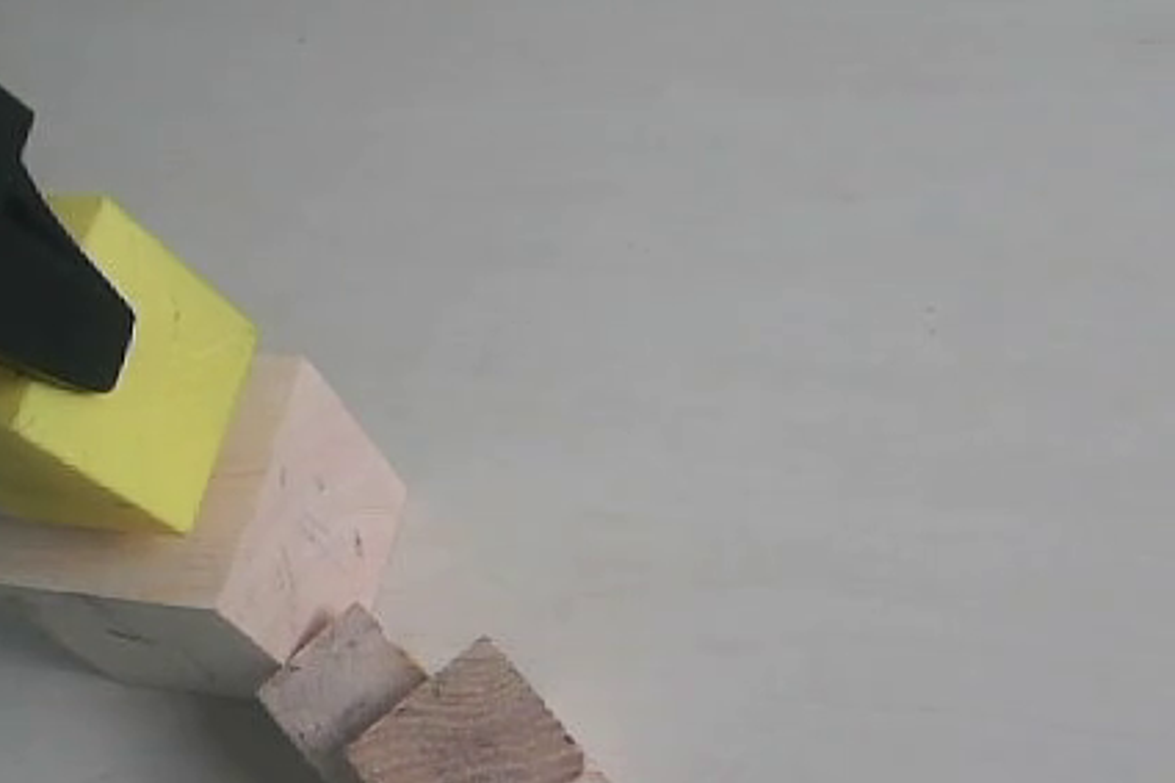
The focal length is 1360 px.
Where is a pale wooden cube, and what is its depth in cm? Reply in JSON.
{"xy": [203, 612], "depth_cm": 35.3}
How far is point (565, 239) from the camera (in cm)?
47.9
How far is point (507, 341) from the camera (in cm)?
46.5
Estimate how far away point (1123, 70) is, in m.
0.45
